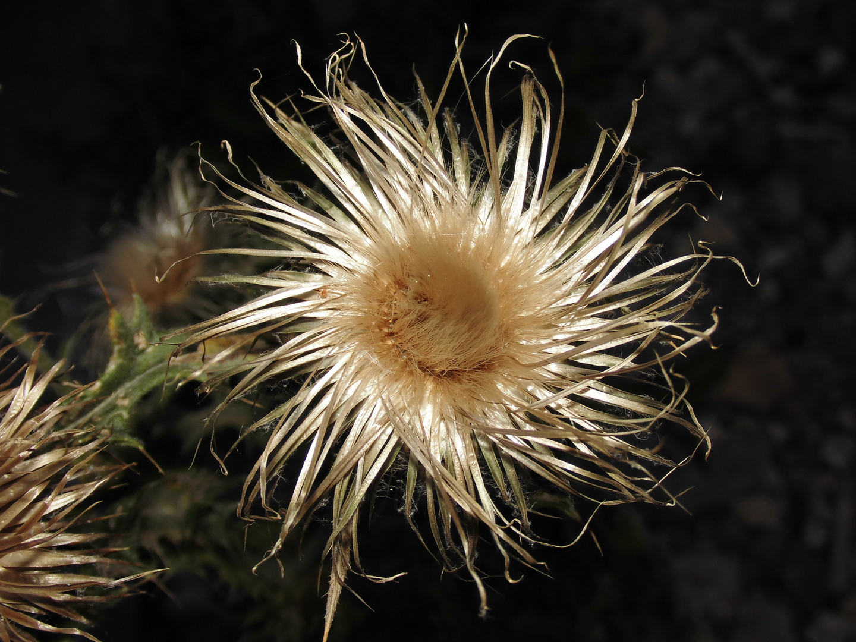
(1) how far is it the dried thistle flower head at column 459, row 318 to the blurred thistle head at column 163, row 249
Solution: 59 millimeters
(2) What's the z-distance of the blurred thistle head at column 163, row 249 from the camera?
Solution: 105 millimeters
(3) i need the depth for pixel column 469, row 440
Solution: 66 millimeters
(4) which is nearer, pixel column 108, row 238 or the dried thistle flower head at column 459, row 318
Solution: The dried thistle flower head at column 459, row 318
